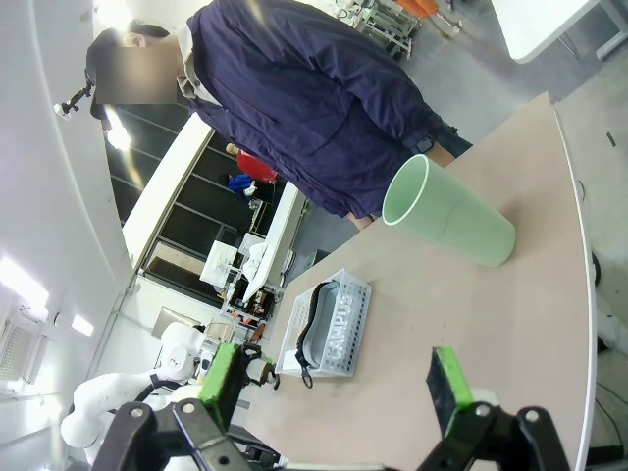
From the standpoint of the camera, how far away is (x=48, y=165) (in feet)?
7.406

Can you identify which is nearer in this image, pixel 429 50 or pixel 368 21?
pixel 429 50

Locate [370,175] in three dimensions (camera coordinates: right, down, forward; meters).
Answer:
(0.131, -0.162, 0.818)

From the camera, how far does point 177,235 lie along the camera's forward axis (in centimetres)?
547.7

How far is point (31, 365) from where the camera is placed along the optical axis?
239.1 centimetres

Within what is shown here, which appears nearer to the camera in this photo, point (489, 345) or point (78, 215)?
point (489, 345)

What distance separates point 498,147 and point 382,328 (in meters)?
0.372

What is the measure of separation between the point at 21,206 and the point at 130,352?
3.908m

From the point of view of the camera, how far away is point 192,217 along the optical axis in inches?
217.86

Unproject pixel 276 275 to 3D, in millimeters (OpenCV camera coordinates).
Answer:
(-239, 195, 2174)

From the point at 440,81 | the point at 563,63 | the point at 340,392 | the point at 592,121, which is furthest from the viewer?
the point at 440,81

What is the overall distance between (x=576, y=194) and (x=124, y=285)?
6132 millimetres

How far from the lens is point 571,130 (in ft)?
4.106

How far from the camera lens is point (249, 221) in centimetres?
574.0

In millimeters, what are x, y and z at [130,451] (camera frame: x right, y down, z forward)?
(-47, 53, 71)

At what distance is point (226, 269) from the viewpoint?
4.934 metres

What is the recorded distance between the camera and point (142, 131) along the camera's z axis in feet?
16.225

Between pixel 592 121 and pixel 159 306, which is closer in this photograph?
pixel 592 121

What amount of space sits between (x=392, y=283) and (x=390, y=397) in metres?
0.222

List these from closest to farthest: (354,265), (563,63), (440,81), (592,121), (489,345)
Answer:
(489,345)
(354,265)
(592,121)
(563,63)
(440,81)

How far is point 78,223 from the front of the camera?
10.185 ft

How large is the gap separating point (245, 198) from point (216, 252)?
1.214 m

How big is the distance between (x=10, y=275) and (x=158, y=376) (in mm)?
2145
